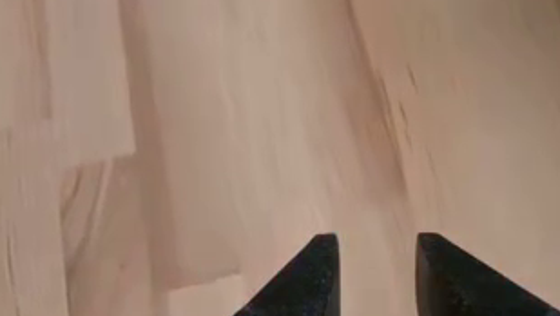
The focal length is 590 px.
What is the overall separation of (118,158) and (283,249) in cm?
10.7

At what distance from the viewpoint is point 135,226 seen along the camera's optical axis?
0.320 metres

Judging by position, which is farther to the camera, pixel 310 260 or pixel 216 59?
pixel 216 59

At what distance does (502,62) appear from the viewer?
1.051 feet

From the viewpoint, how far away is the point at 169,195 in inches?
12.73

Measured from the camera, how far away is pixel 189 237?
12.38 inches

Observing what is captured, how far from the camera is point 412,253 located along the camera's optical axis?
295 mm

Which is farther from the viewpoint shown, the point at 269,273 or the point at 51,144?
the point at 51,144

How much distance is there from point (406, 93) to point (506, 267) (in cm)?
10.7

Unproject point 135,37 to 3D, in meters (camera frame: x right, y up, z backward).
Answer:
(-0.086, 0.072, -0.358)

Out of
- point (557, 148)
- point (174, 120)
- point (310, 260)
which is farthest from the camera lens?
point (174, 120)

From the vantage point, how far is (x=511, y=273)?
0.286m

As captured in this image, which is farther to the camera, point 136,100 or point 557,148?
point 136,100

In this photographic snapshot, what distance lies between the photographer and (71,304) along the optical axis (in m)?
0.312

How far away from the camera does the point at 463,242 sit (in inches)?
11.55

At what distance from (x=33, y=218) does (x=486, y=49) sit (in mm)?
267

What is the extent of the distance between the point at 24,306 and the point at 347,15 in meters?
0.236

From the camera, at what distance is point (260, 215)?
31.2 cm

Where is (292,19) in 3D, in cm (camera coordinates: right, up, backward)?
(0.8, 8.2, -34.8)

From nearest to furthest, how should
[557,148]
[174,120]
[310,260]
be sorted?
[310,260] → [557,148] → [174,120]

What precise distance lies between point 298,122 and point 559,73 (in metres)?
0.147

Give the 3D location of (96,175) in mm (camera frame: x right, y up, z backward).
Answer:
(-100, -9, -333)
